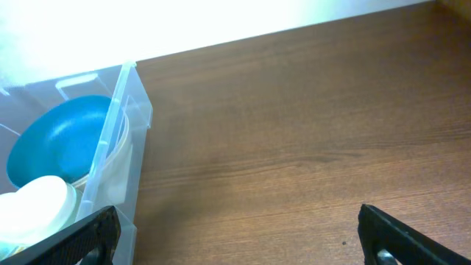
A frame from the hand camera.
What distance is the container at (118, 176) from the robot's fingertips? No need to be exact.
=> 14 in
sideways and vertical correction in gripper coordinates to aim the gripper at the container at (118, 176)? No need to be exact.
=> left 8 in and down 6 in
